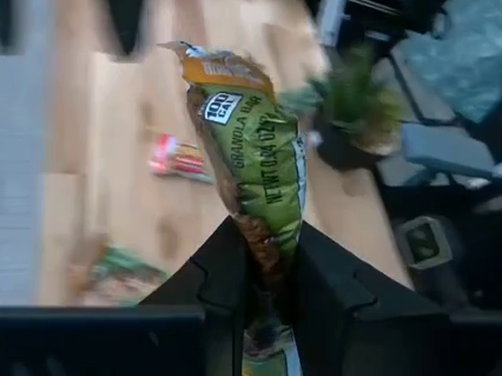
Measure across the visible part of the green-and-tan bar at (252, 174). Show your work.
Real span: about 7.7 cm
Edge pixels: (222, 51), (294, 344)
Span in the image = sqrt((294 - 222)^2 + (344 - 51)^2) = 302 px
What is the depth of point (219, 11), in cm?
51.8
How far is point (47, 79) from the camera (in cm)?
35.2
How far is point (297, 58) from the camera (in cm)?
53.4
